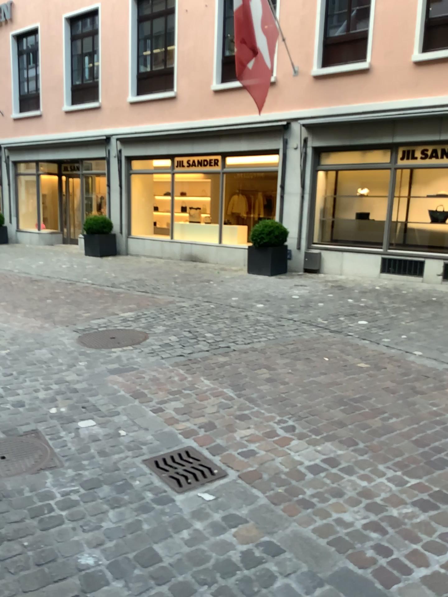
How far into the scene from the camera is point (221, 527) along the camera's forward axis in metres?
2.10

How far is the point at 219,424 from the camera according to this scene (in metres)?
3.14

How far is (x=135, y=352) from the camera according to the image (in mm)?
4668

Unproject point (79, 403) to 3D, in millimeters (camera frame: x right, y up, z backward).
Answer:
(-996, -773, -3430)

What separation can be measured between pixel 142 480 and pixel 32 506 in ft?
1.69

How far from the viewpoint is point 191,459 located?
269cm

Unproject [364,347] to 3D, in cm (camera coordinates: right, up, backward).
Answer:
(139, -55, -489)

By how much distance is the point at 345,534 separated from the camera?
6.77 ft

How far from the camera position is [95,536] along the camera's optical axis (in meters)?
2.02

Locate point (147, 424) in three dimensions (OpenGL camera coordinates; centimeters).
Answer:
(-48, -84, -313)

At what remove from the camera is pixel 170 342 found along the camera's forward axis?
4988mm

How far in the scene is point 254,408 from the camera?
3.40 meters

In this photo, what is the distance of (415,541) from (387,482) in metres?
0.44

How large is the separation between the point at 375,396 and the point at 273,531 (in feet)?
5.86

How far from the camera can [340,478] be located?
2498 mm

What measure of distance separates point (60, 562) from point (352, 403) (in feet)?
7.27
